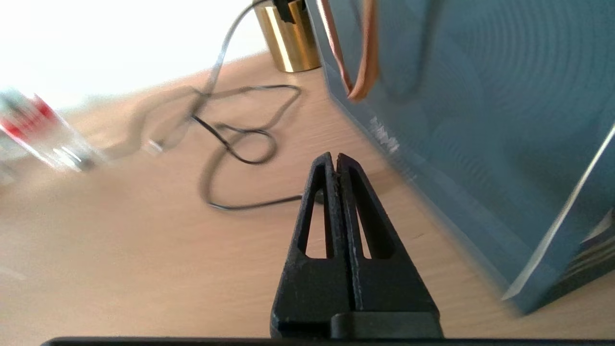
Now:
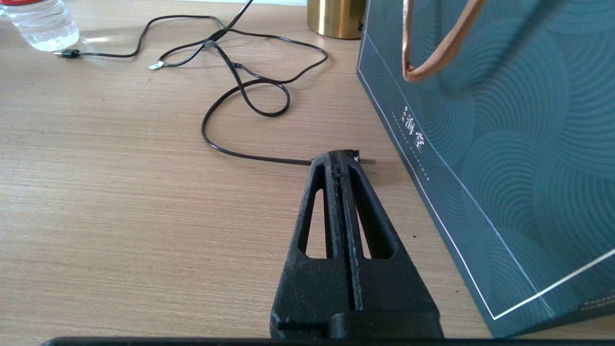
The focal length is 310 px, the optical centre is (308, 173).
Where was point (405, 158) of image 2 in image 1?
[391, 163]
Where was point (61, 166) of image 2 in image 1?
[96, 264]
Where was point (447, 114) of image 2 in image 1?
[404, 117]
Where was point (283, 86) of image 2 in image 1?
[266, 131]
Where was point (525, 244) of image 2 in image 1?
[505, 219]
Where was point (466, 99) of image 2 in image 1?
[412, 101]
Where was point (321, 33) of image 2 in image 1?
[289, 71]
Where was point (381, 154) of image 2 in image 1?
[370, 166]
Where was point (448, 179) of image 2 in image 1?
[428, 175]
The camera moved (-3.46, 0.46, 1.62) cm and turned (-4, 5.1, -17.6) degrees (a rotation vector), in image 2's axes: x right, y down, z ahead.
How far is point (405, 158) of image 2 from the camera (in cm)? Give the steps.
In image 1: (391, 163)
Lens distortion: small
With the camera's turn undone = (391, 163) rotated by (4, -5.1, 17.6) degrees = (365, 163)
Shift in x = 365 - 405 = -40 px
Pixels from centre = 365 - 308 = 57 px
Depth = (focal length * move right - pixels from centre * move ahead) / shift = (310 * (-3.46) - 57 * 1.62) / (-40) = (-1072.6 - 92.34) / (-40) = -1164.94 / (-40) = 29.1 cm
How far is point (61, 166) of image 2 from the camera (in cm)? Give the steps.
In image 1: (96, 264)
Lens distortion: small
With the camera's turn undone = (96, 264) rotated by (4, -5.1, 17.6) degrees = (40, 171)
Shift in x = 40 - 61 = -21 px
Pixels from centre = 40 - 308 = -268 px
Depth = (focal length * move right - pixels from centre * move ahead) / shift = (310 * (-3.46) - (-268) * 1.62) / (-21) = (-1072.6 - (-434.16)) / (-21) = -638.44 / (-21) = 30.4 cm
